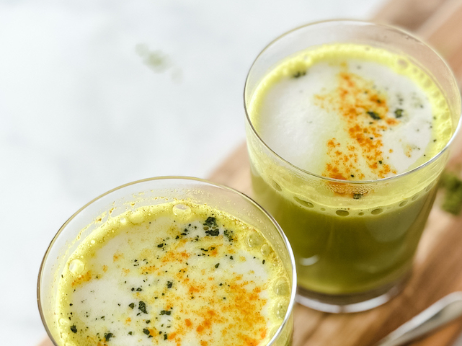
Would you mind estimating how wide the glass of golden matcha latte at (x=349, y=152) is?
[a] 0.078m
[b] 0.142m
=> [a]
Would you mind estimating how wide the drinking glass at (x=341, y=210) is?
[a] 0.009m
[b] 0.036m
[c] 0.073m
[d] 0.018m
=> [c]
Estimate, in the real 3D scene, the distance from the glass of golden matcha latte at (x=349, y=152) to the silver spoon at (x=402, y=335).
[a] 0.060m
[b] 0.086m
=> [b]
